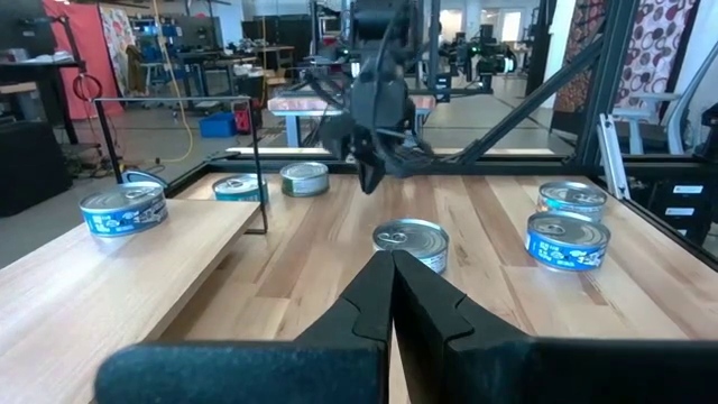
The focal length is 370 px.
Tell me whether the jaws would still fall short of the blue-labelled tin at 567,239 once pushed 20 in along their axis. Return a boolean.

false

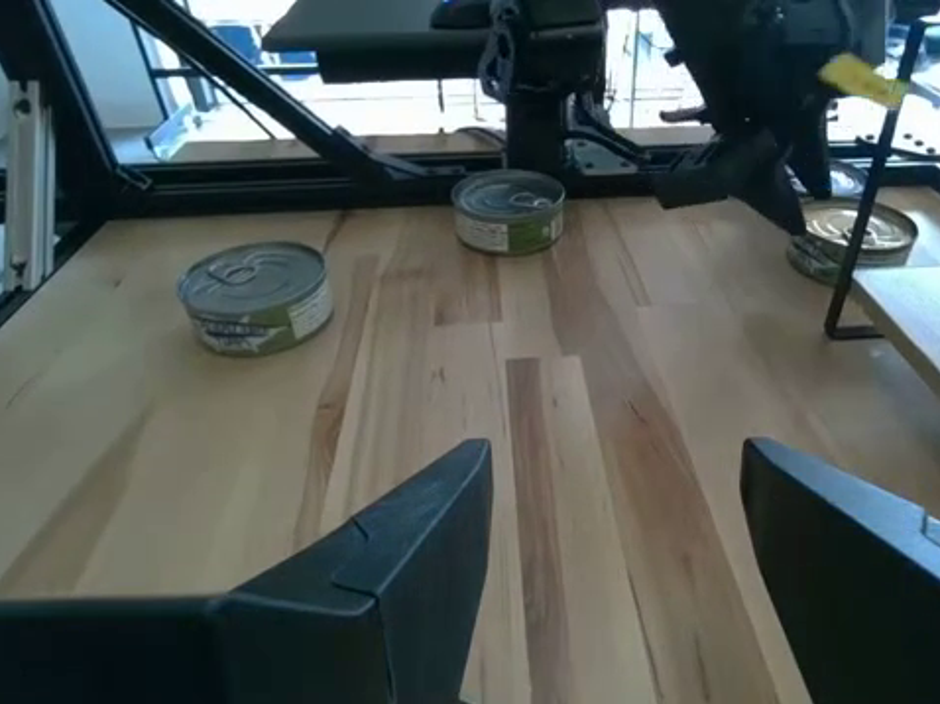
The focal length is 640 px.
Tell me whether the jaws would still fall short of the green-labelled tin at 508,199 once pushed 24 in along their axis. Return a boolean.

false

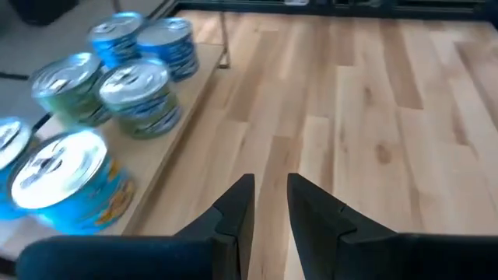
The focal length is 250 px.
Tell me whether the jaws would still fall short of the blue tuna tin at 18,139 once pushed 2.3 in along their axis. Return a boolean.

true

